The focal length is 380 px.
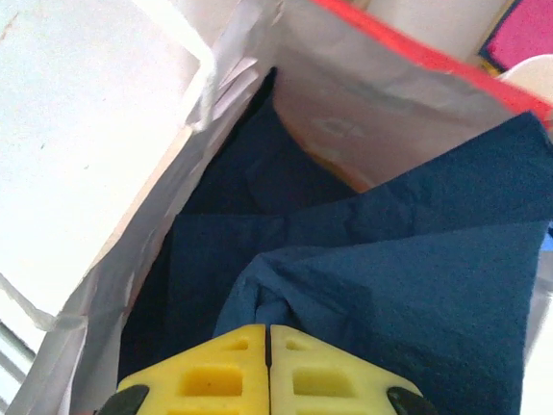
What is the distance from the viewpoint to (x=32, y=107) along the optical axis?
1.231 feet

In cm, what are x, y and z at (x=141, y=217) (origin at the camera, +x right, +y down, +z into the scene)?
(-4.7, 0.3, 13.1)

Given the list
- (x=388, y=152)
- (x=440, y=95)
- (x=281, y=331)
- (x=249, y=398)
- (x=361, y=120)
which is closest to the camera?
(x=249, y=398)

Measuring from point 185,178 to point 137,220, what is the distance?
3.7 cm

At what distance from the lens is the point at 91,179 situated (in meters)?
0.372

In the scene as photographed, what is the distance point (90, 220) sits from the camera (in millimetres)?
368

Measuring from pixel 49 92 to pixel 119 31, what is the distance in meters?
0.097

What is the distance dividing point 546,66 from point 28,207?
17.51 inches

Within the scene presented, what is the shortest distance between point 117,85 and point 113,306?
306 mm

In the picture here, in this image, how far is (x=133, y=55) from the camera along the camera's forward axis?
389 millimetres

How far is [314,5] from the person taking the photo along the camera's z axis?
0.132m

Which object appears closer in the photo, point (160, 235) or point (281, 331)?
point (281, 331)

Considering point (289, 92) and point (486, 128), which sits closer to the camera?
point (486, 128)

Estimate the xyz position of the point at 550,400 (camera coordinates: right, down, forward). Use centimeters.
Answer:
(27.0, 19.0, 38.0)

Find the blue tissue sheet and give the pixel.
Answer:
[418,267]

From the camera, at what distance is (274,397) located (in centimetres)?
6.1

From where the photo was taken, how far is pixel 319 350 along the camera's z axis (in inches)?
3.02

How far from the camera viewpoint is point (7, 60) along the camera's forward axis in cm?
37.8
